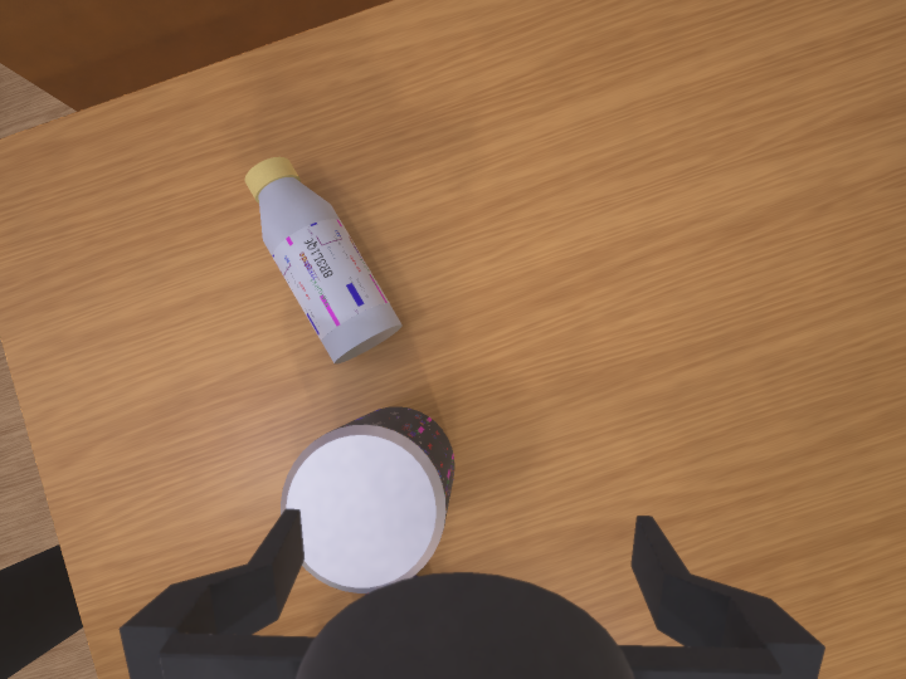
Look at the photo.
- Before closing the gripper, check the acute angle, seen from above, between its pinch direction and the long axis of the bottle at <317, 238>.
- 59 deg
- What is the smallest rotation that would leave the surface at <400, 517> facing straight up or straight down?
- 0 deg
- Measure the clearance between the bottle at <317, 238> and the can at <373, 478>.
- 1.4 inches
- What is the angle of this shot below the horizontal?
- 87 deg
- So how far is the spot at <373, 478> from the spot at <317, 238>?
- 5.7 inches
